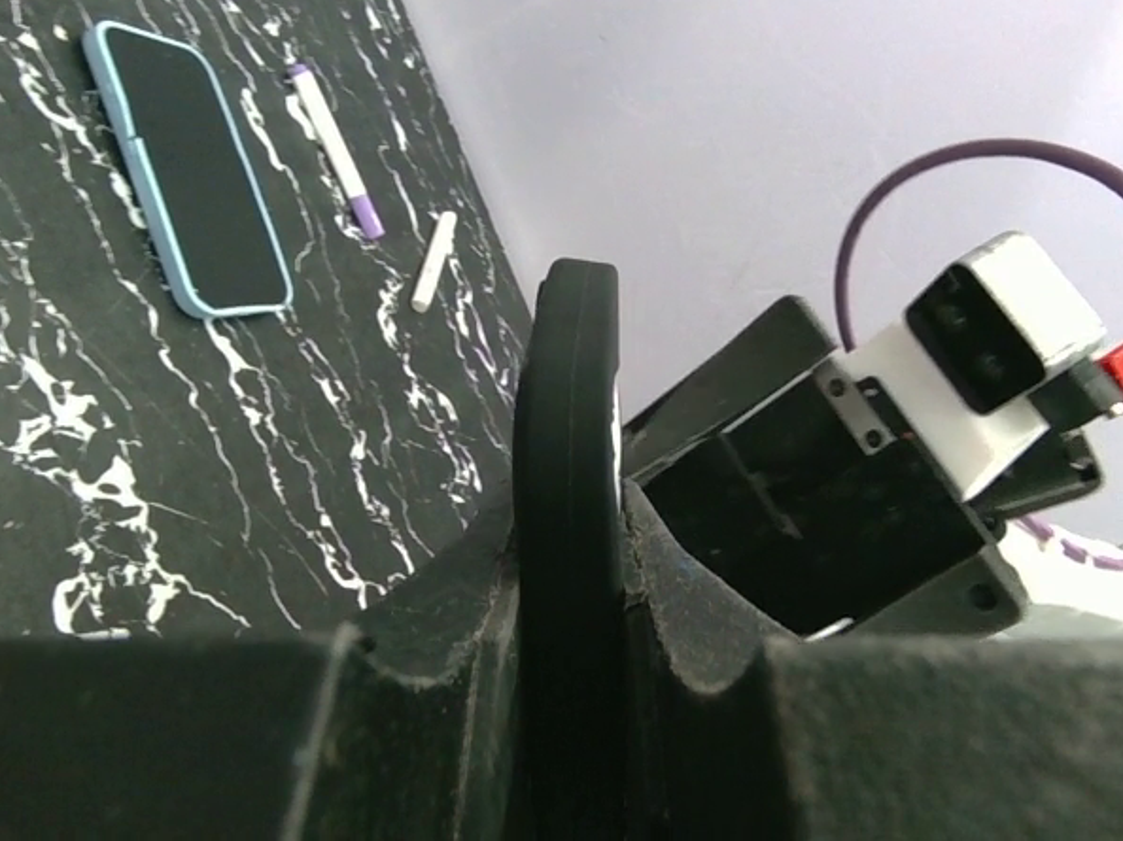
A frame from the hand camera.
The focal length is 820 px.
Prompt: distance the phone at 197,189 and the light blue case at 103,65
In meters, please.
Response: 0.068 m

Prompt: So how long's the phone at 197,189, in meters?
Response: 0.153 m

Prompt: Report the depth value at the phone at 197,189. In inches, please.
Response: 16.3 in

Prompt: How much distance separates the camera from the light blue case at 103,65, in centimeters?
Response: 38.1 cm

